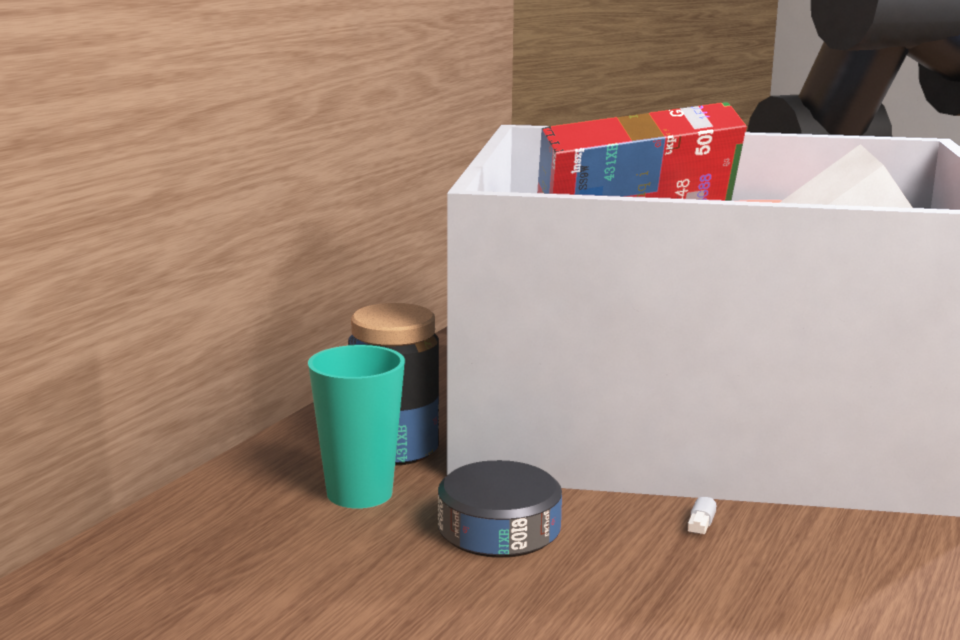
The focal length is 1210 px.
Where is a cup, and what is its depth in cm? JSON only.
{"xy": [357, 421], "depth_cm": 83.8}
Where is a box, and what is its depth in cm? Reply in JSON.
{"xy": [646, 155], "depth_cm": 93.2}
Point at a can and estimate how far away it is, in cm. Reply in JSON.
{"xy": [499, 508], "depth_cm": 79.3}
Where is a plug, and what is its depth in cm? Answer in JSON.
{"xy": [702, 515], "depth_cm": 83.5}
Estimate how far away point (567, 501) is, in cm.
88.0
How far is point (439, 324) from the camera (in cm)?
190.0
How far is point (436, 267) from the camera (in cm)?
186.2
